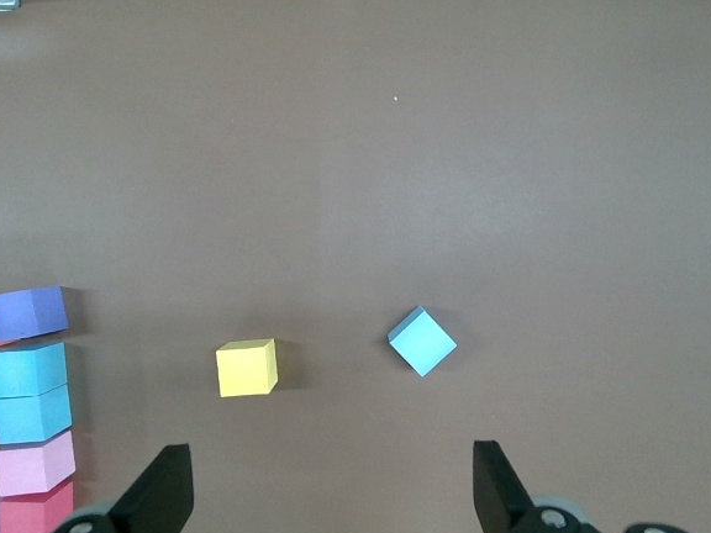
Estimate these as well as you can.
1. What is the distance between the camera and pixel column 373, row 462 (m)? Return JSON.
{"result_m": 0.657}
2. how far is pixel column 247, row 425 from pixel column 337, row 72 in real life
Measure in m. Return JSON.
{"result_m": 0.496}
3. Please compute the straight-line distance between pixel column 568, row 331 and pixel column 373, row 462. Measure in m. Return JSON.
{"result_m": 0.322}
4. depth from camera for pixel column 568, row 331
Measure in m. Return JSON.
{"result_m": 0.637}
